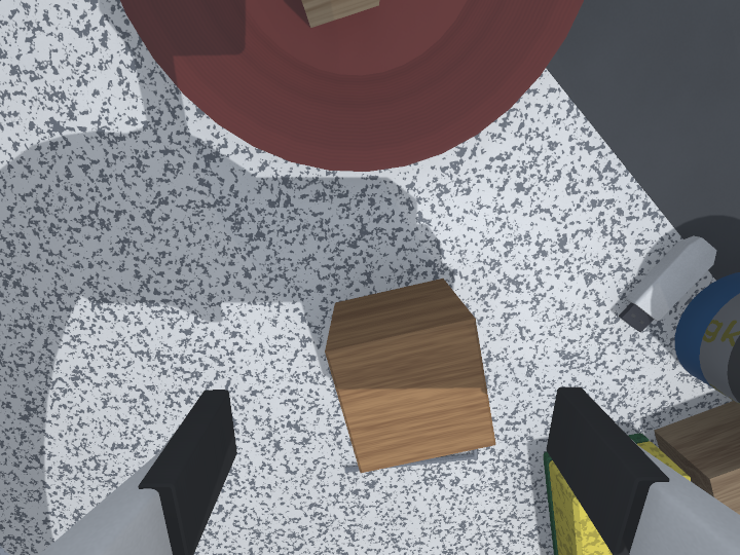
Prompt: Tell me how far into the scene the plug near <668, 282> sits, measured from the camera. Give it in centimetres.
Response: Roughly 17.6 cm.

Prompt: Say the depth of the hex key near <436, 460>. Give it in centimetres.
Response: That's 20.8 cm.

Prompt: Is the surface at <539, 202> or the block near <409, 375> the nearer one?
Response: Pretty sure it's the block near <409, 375>.

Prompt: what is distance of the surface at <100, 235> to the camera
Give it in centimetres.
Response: Roughly 17.3 cm.

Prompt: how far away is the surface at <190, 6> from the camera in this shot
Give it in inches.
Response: It's 5.4 in away.

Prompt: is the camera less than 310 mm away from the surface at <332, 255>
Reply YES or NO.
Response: YES

